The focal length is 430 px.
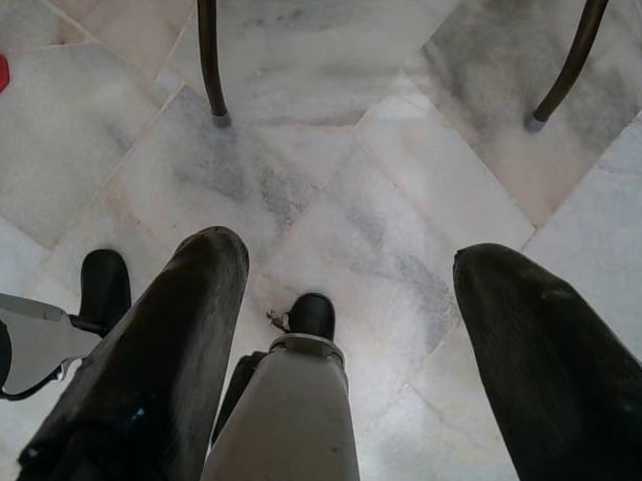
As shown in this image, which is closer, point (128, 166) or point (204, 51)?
point (204, 51)

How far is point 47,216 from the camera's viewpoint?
63.4 cm

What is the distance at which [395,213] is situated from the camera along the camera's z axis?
642 millimetres

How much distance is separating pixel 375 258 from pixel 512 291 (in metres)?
0.565

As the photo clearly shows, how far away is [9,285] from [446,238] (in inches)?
26.36

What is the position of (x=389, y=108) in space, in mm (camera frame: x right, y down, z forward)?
(102, -202, 642)

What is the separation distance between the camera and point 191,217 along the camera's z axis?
637 mm

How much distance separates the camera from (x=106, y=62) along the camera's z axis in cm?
63.4

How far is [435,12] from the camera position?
2.092 feet

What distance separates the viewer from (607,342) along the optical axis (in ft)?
0.204

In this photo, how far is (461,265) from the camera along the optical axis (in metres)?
0.099

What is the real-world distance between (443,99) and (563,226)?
0.874ft

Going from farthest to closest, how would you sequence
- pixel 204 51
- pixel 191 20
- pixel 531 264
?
pixel 191 20
pixel 204 51
pixel 531 264

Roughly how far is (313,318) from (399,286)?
0.466ft

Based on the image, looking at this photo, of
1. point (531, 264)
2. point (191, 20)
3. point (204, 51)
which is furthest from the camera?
point (191, 20)

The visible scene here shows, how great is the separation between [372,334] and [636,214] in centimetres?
44.4

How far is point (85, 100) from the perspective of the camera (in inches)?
24.99

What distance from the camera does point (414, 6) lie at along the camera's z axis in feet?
2.093

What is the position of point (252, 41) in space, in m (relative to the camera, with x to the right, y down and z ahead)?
(-0.107, -0.306, 0.636)

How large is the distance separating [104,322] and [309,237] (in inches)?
12.02

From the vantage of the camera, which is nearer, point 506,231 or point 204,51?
point 204,51

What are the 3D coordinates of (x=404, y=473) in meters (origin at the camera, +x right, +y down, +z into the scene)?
(0.123, 0.349, 0.636)

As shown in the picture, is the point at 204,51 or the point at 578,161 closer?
the point at 204,51
